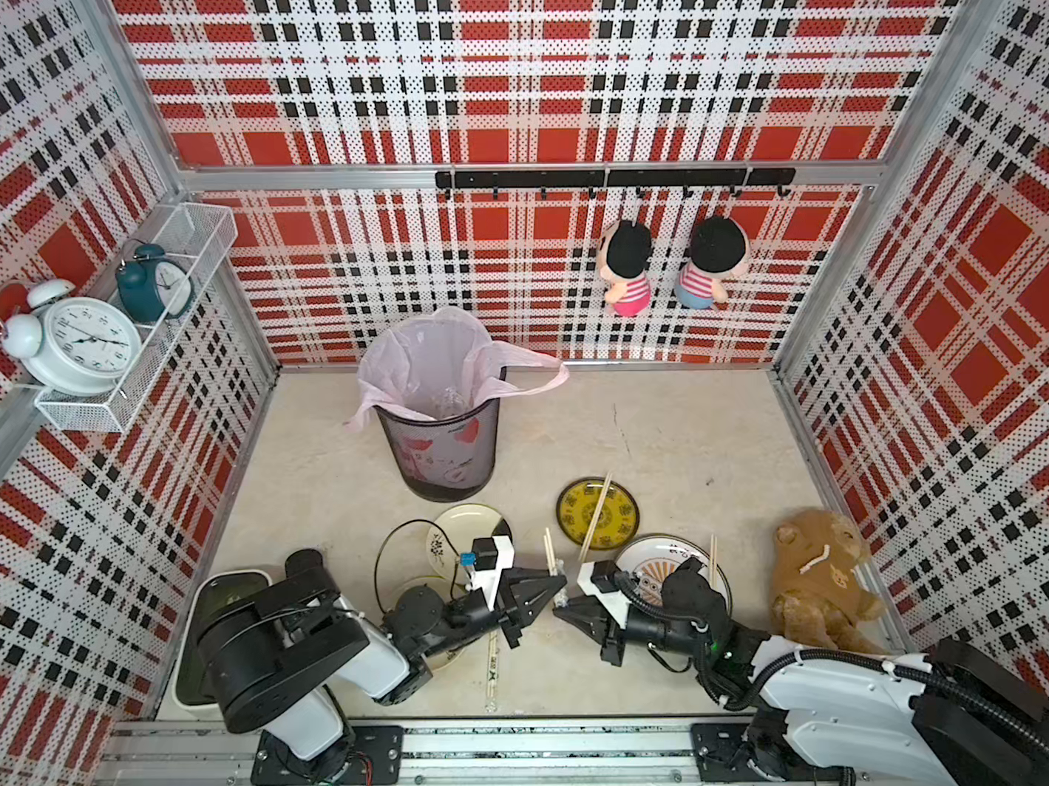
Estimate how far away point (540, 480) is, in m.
1.051
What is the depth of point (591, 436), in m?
1.121
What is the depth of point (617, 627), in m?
0.691
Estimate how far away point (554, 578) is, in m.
0.716
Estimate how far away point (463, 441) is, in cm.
89.1
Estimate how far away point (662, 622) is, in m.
0.689
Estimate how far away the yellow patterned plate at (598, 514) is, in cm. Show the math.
Edge pixels: (556, 514), (639, 514)
Actual size ~ 15.3 cm
Apparent size = 639 - 556 = 83 px
Focal length ~ 540 px
Distance from the camera = focal length * actual size / apparent size = 540 * 15.3 / 83 = 99.5 cm
